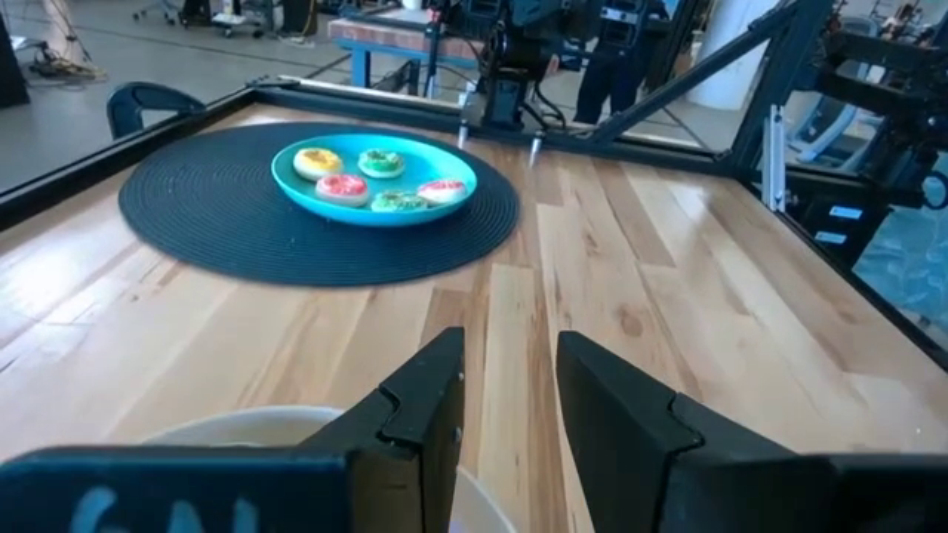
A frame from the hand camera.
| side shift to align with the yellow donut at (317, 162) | left 17.7 centimeters |
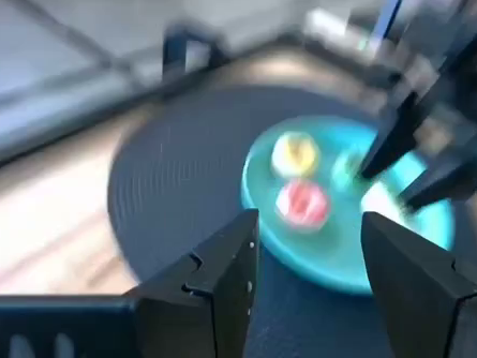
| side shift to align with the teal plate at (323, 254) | right 2.1 centimeters |
